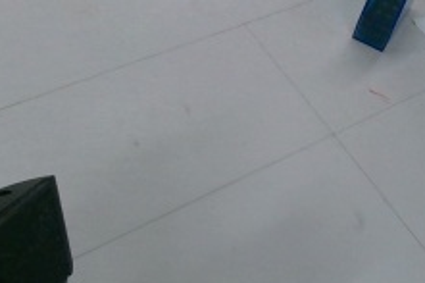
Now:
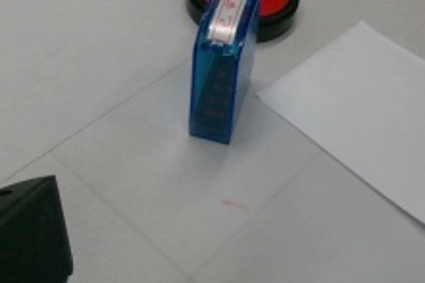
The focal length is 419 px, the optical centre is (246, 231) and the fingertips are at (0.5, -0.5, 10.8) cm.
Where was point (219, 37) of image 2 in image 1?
out of view
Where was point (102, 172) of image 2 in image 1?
[281, 47]
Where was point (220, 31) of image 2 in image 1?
out of view
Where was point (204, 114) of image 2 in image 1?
[368, 25]
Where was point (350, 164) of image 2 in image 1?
out of view
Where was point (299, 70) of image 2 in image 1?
out of view
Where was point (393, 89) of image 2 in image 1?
out of view
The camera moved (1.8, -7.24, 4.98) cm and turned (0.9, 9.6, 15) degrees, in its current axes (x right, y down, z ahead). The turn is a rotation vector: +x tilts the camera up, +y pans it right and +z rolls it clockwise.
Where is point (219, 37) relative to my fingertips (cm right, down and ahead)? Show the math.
In image 1: out of view, so can't triangulate
Depth ≈ 16.5 cm
Right of the camera = (x − centre x) × depth ÷ focal length = (219 − 246) × 16.5 ÷ 419 = -1.1 cm
Down from the camera = (y − centre y) × depth ÷ focal length = (37 − 231) × 16.5 ÷ 419 = -7.6 cm
From the fingertips = (right, down, depth) − fingertips = (-1.1, -7.6, 16.5) − (0.5, -0.5, 10.8) = (-1.6, -7.1, 5.7) cm
Between the fingers? no
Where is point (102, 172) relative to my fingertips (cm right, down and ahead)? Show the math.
In image 1: (281, 47)
Lens distortion: small
Corrected for the turn = (281, 47) rotated by (-0.9, -9.6, -15) degrees = (163, 59)
Disparity in y = 59 − 172 = -113 px
Pixels from centre = 59 − 231 = -172 px
Depth = (focal length × move down − pixels from centre × move ahead) ÷ disparity = (419 × (-7.24) − (-172) × 4.98) ÷ (-113) = (-3033.56 − (-856.56)) ÷ (-113) = -2177 ÷ (-113) = 19.3 cm
Right of the camera = (x − centre x) × depth ÷ focal length = (102 − 246) × 19.3 ÷ 419 = -6.6 cm
Down from the camera = (y − centre y) × depth ÷ focal length = (172 − 231) × 19.3 ÷ 419 = -2.7 cm
From the fingertips = (right, down, depth) − fingertips = (-6.6, -2.7, 19.3) − (0.5, -0.5, 10.8) = (-7.1, -2.2, 8.5) cm
Between the fingers? no
